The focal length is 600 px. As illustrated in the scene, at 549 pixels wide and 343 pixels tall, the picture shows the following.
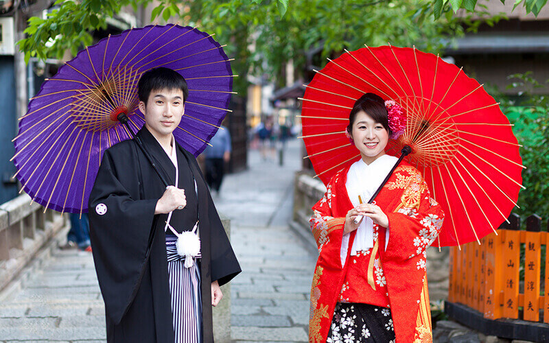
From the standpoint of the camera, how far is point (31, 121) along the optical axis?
276 cm

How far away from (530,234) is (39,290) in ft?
14.0

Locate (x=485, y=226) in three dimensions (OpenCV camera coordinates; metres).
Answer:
(1.03, 0.27, 2.90)

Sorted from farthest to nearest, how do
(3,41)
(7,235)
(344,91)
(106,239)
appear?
(3,41) → (7,235) → (344,91) → (106,239)

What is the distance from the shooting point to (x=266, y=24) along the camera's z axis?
10594mm

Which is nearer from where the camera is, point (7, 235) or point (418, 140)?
point (418, 140)

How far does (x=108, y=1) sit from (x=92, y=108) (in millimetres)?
1115

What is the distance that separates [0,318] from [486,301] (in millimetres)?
3643

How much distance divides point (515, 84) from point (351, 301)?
11.1 ft

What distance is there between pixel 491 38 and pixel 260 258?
19.6ft

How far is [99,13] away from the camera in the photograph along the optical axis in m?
3.75

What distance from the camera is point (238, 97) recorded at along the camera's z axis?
18.6 metres

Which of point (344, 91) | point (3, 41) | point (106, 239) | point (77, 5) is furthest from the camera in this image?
point (3, 41)

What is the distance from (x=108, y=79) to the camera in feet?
9.23

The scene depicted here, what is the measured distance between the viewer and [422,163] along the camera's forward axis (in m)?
3.06

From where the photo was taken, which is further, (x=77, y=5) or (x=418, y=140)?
(x=77, y=5)

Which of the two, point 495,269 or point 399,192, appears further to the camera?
point 495,269

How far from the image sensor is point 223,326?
420 centimetres

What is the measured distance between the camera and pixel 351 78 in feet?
9.78

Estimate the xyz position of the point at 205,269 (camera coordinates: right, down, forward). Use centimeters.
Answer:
(-32, 45, 274)

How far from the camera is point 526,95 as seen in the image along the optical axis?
5.28 m

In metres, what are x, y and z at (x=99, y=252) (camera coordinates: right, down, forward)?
(-0.75, 0.35, 2.56)

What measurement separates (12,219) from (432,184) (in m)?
4.01
